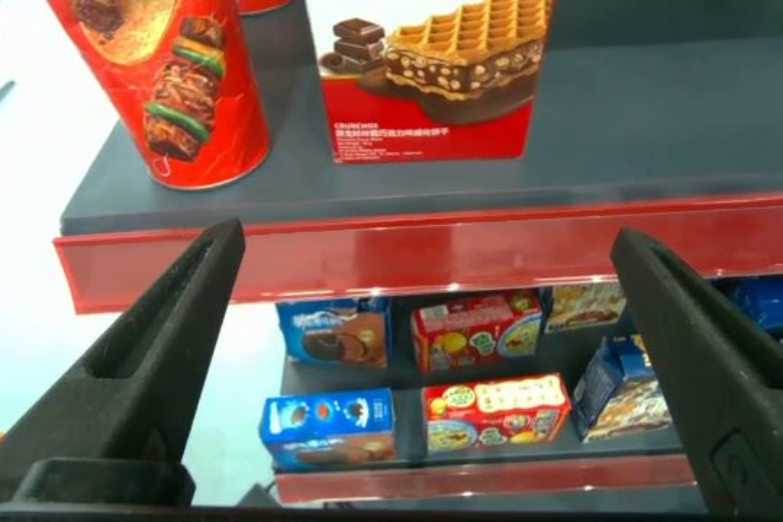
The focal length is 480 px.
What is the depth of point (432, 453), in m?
0.516
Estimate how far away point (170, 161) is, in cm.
21.0
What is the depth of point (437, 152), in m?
0.219
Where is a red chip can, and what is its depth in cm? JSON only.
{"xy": [163, 50], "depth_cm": 17.6}
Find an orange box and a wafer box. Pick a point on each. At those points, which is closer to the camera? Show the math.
Orange box: at (511, 411), depth ~ 47.4 cm
Wafer box: at (429, 64), depth ~ 18.9 cm
Compare the depths: 18.9 < 47.4
Closer: wafer box
